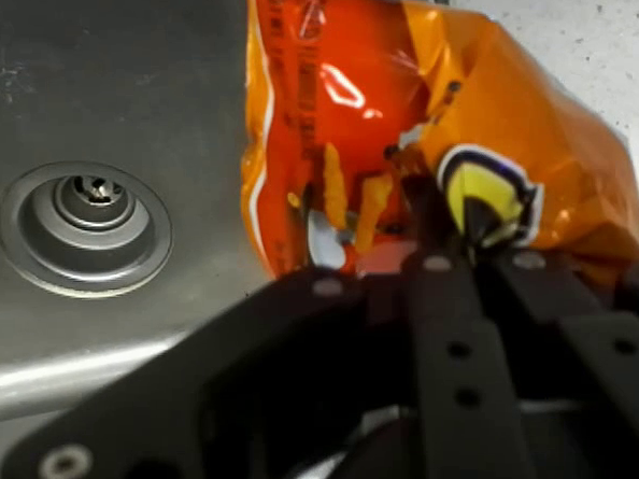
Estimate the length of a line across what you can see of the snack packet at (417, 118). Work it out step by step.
Actual size: about 7.1 cm
Endpoints: (245, 115), (602, 122)
Size in the image = sqrt((602 - 245)^2 + (122 - 115)^2) = 357 px
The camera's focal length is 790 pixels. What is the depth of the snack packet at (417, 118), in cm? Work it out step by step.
Depth = focal length * actual size / size in the image = 790 * 7.1 / 357 = 15.7 cm
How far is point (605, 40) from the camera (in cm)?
31.6
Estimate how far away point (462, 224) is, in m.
0.14
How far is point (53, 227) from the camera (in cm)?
54.7
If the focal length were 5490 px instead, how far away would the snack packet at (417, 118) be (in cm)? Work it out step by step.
Depth = focal length * actual size / size in the image = 5490 * 7.1 / 357 = 109.2 cm
